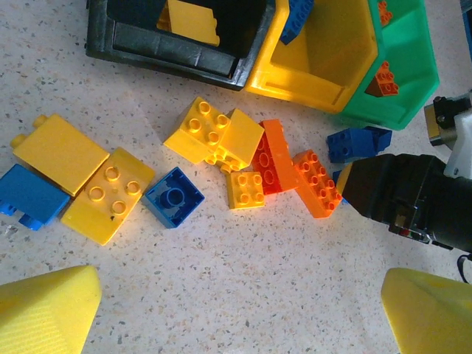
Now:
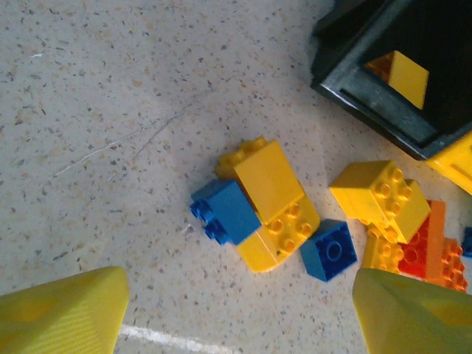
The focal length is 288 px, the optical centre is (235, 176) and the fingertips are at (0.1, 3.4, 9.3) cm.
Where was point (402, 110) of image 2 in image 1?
[189, 49]
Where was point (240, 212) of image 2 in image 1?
[36, 191]
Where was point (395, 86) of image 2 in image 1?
[179, 30]
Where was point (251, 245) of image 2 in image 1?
[85, 220]
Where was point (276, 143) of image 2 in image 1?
[56, 115]
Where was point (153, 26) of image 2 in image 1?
out of view
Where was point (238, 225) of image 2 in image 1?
[38, 205]
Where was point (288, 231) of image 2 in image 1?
[114, 194]
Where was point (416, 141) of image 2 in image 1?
[223, 73]
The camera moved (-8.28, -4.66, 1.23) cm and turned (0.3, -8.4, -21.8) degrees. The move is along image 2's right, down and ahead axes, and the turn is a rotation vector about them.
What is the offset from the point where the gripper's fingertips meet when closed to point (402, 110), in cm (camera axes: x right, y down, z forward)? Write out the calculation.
In image 1: (189, 49)
Lens distortion: small
With the camera's turn undone = (189, 49) rotated by (-0.3, 8.4, 21.8) degrees = (280, 51)
Shift in x = 280 - 402 = -122 px
Pixels from centre = 280 - 235 = 45 px
Depth = (focal length * move right - pixels from centre * move ahead) / shift = (288 * (-8.28) - 45 * 1.23) / (-122) = (-2384.64 - 55.35) / (-122) = -2439.99 / (-122) = 20.0 cm
Right of the camera ~ 11.7 cm
Down from the camera ~ -4.7 cm
Offset = (right, down, depth) - fingertips = (11.7, -4.7, 20.0) - (0.1, 3.4, 9.3) = (11.6, -8.1, 10.7) cm
Between the fingers? no
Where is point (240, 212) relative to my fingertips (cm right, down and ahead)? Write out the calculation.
In image 1: (36, 191)
Lens distortion: small
With the camera's turn undone = (36, 191) rotated by (-0.3, 8.4, 21.8) degrees = (100, 130)
Shift in x = 100 - 240 = -140 px
Pixels from centre = 100 - 235 = -135 px
Depth = (focal length * move right - pixels from centre * move ahead) / shift = (288 * (-8.28) - (-135) * 1.23) / (-140) = (-2384.64 - (-166.05)) / (-140) = -2218.59 / (-140) = 15.8 cm
Right of the camera = (x - centre x) * depth / focal length = (240 - 235) * 15.8 / 288 = 0.3 cm
Down from the camera = (y - centre y) * depth / focal length = (212 - 176) * 15.8 / 288 = 2.0 cm
Offset = (right, down, depth) - fingertips = (0.3, 2.0, 15.8) - (0.1, 3.4, 9.3) = (0.2, -1.4, 6.5) cm
Between the fingers? no
